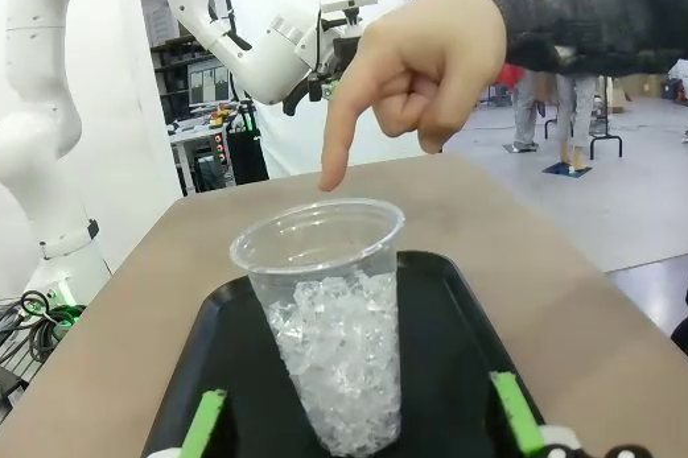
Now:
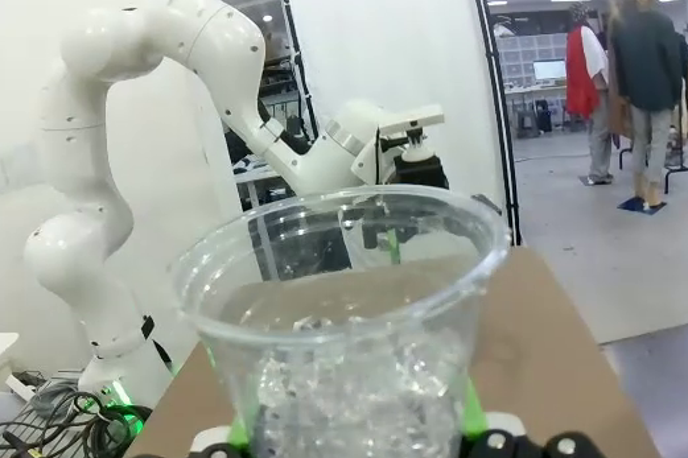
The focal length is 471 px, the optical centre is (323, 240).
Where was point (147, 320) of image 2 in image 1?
[92, 223]
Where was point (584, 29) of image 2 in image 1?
hidden
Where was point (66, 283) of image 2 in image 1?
[18, 174]
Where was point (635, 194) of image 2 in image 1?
[560, 160]
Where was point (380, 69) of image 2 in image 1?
hidden
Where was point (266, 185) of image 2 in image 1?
[193, 147]
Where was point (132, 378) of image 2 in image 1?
[78, 278]
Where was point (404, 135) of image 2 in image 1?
[342, 15]
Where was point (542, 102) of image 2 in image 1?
hidden
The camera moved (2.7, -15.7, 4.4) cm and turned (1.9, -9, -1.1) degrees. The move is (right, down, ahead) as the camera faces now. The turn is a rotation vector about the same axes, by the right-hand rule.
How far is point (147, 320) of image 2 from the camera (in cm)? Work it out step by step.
Match in image 1: (92, 223)
Lens distortion: too large to triangulate
Depth by eye: about 80.4 cm
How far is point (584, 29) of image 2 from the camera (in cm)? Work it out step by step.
Match in image 1: hidden, so can't triangulate
Depth by eye: about 336.5 cm
